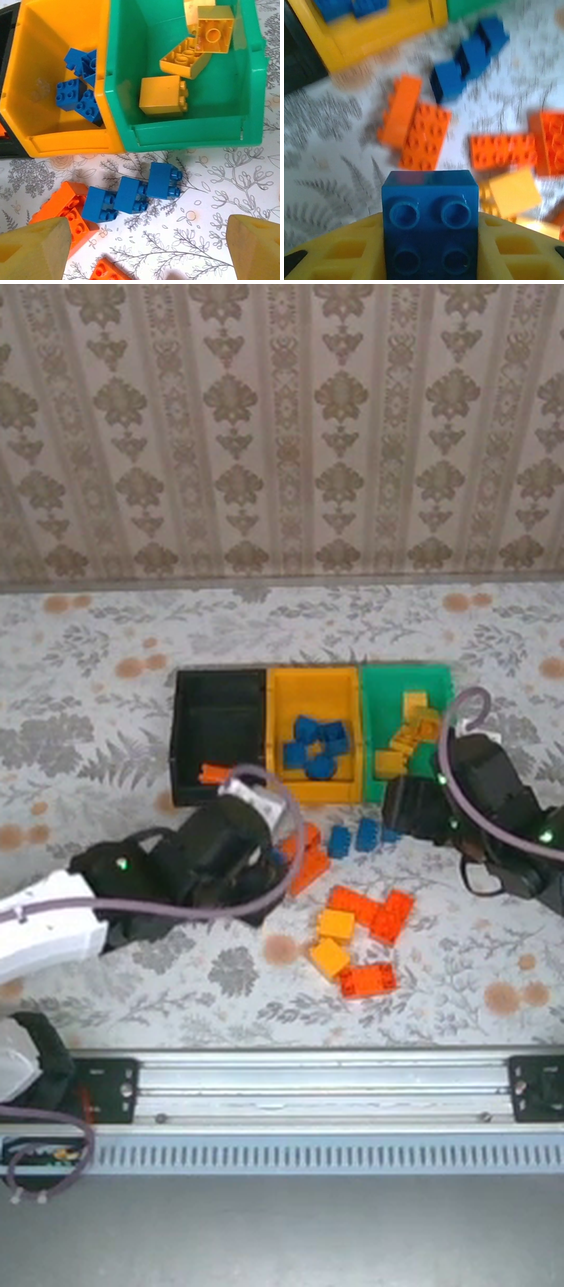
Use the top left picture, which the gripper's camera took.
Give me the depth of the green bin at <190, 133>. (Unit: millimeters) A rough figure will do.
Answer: I'd estimate 194 mm.
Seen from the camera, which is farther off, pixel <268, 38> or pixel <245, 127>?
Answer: I'd go with pixel <268, 38>.
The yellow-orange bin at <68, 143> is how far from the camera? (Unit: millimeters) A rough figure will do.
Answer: Roughly 240 mm.
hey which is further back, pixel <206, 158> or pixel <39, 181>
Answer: Looks like pixel <39, 181>.
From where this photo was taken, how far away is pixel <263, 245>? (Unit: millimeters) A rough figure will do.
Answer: Roughly 66 mm from the viewpoint.
